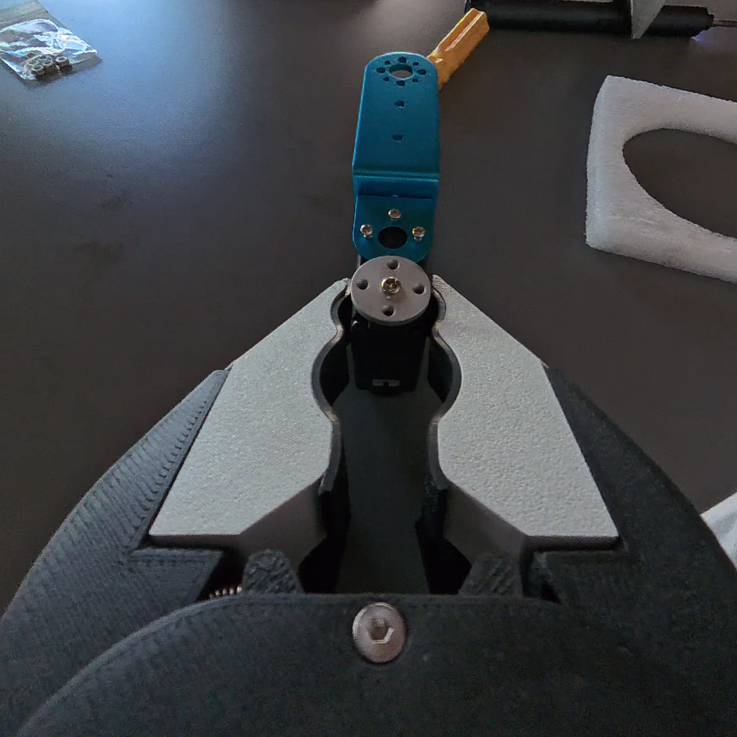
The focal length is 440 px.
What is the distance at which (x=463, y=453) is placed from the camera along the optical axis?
0.077m

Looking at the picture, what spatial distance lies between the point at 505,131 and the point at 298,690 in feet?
0.788

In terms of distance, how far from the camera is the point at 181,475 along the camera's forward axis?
0.077 meters

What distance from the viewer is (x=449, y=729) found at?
1.84 inches

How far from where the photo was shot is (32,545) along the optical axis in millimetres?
134

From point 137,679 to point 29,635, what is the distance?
18 millimetres

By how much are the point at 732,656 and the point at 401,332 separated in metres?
0.082

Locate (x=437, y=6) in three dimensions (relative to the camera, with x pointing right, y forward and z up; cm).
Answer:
(4.6, 26.4, 23.8)

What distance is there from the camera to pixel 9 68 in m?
0.224

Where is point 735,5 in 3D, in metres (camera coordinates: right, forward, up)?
(0.266, 0.279, 0.263)

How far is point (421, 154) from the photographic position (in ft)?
0.406

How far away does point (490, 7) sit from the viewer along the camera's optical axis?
244mm

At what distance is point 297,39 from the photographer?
0.243 meters

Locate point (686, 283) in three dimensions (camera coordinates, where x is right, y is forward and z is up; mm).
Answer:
(134, 176, 37)

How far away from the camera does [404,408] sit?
0.500ft
